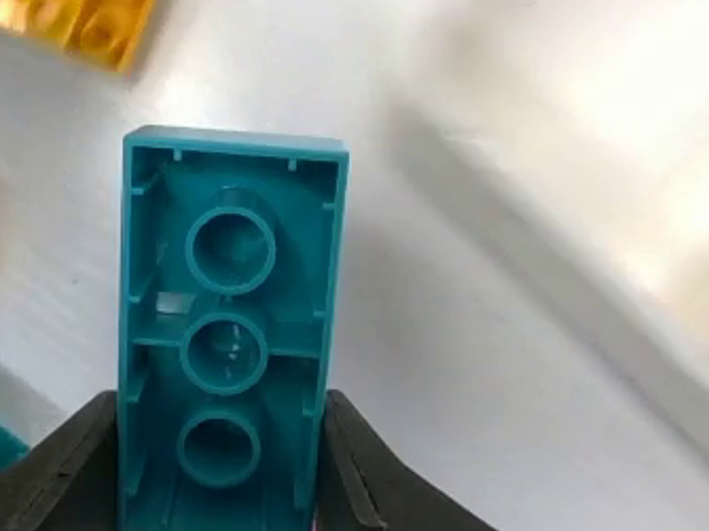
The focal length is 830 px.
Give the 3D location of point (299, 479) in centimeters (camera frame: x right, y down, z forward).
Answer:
(-0.9, 3.4, 13.0)

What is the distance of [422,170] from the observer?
237 millimetres

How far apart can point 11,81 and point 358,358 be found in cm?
12.4

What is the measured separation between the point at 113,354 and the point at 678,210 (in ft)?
0.544

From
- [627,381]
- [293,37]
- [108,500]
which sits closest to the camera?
[108,500]

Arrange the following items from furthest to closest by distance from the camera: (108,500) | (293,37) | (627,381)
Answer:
1. (627,381)
2. (293,37)
3. (108,500)

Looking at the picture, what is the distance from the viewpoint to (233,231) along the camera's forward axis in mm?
125

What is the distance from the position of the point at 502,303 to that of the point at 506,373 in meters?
0.021

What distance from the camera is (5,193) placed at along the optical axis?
0.221m

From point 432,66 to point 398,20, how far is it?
16mm

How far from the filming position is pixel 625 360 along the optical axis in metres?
0.251

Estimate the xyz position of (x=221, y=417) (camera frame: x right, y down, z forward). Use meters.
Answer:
(-0.020, 0.023, 0.124)

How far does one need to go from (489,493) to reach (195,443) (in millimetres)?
142

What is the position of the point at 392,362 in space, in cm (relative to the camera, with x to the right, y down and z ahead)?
(1.0, 2.8, 24.2)

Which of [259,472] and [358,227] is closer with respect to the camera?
[259,472]

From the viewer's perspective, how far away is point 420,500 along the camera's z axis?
0.094 meters

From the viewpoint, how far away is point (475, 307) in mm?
244

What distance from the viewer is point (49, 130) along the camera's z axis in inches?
8.72

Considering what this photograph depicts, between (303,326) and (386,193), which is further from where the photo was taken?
(386,193)

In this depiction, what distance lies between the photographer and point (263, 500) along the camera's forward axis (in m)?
0.130

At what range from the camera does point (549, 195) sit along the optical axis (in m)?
0.243

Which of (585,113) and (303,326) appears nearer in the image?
(303,326)

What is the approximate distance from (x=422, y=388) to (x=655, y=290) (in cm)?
7.2
